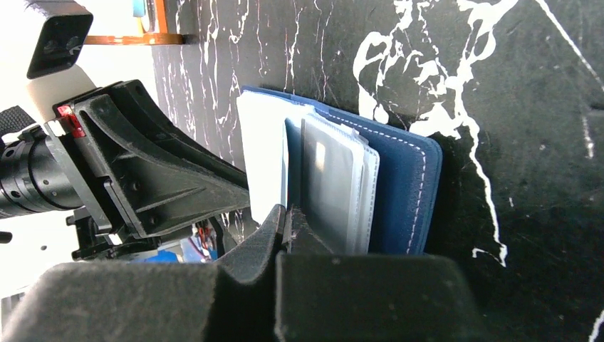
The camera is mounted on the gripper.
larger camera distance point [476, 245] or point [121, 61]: Point [121, 61].
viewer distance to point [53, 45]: 7.0 inches.
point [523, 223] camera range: 3.3 inches.
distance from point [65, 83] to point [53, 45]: 1.2 inches.
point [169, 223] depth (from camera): 8.8 inches.
